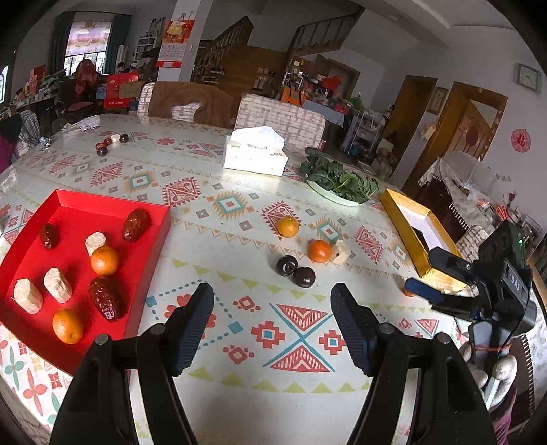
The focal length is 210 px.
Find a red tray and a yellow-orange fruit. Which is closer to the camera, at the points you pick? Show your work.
Red tray: pixel (103, 209), depth ≈ 24.2 cm
Yellow-orange fruit: pixel (288, 226), depth ≈ 31.8 cm
Compare the depths: 24.2 < 31.8
Closer to the camera: red tray
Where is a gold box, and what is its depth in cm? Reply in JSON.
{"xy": [404, 229], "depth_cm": 44.1}
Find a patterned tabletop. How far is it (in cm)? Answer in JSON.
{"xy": [240, 360], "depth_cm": 17.9}
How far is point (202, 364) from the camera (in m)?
0.165
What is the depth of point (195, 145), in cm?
50.7
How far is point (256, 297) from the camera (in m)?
0.241
